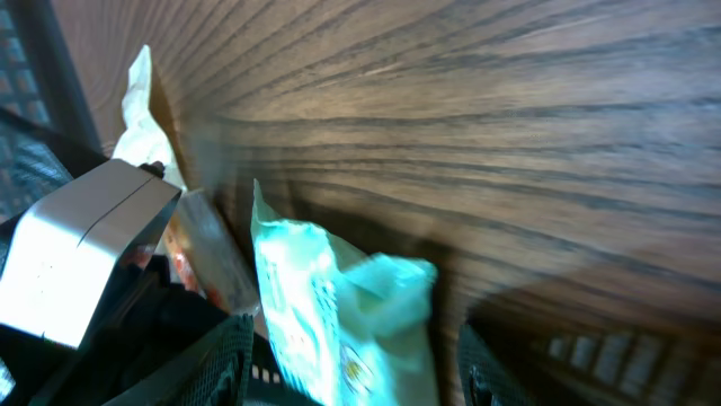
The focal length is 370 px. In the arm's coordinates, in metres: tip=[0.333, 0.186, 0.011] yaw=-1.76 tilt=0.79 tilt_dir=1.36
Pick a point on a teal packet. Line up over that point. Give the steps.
Teal packet: pixel (344, 299)
Spot straight below the gripper: (360, 332)
Error right in the picture ≈ -0.005 m
Error up in the picture ≈ 0.007 m
Picture right, in the arm's axes = (cos(yaw), sin(yaw)) = (cos(-1.76), sin(-1.76)) = (-0.188, -0.982)
Picture up, in the arm's axes = (-sin(yaw), cos(yaw)) = (0.982, -0.188)
Move = error right · picture right + error up · picture up = -0.005 · (-0.188, -0.982) + 0.007 · (0.982, -0.188) = (0.008, 0.004) m
Goal = tip + move = (0.333, 0.186) + (0.008, 0.004) = (0.341, 0.190) m
Distance to move = √(0.008² + 0.004²) = 0.009 m
Lined up already (within 0.02 m)? 0.009 < 0.02, so yes
